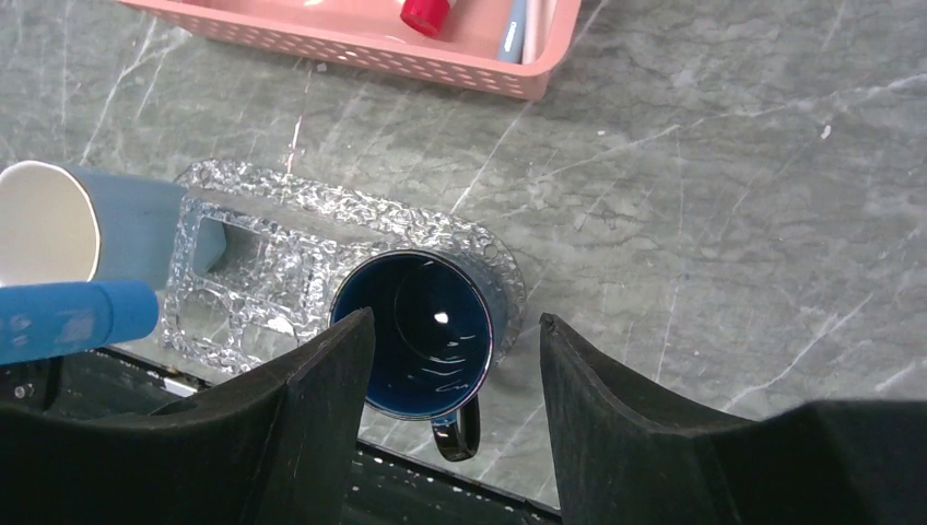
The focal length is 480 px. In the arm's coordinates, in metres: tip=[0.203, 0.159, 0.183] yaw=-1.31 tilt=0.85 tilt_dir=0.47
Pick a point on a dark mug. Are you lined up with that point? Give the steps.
Dark mug: pixel (422, 327)
Spot straight below the gripper: (525, 277)
Error right in the picture ~ -0.068 m
Error up in the picture ~ -0.034 m
Picture right, in the arm's axes = (cos(yaw), sin(yaw)) = (cos(-1.31), sin(-1.31)) = (0.258, -0.966)
Picture up, in the arm's axes = (-sin(yaw), cos(yaw)) = (0.966, 0.258)
Move = error right * picture right + error up * picture up = -0.068 * (0.258, -0.966) + (-0.034) * (0.966, 0.258) = (-0.050, 0.057) m
Target = tip + move = (0.203, 0.159) + (-0.050, 0.057) = (0.153, 0.216) m
Length of the move = sqrt((-0.050)**2 + 0.057**2) = 0.076 m
Lined up (within 0.02 m)? 0.076 >= 0.02, so no
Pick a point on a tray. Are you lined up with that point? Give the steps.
Tray: pixel (273, 246)
Spot straight below the gripper: (525, 277)
Error right in the picture ~ -0.187 m
Error up in the picture ~ 0.021 m
Picture right, in the arm's axes = (cos(yaw), sin(yaw)) = (cos(-1.31), sin(-1.31)) = (0.258, -0.966)
Picture up, in the arm's axes = (-sin(yaw), cos(yaw)) = (0.966, 0.258)
Move = error right * picture right + error up * picture up = -0.187 * (0.258, -0.966) + 0.021 * (0.966, 0.258) = (-0.028, 0.186) m
Target = tip + move = (0.203, 0.159) + (-0.028, 0.186) = (0.175, 0.345) m
Length of the move = sqrt((-0.028)**2 + 0.186**2) = 0.188 m
Lined up (within 0.02 m)? 0.188 >= 0.02, so no
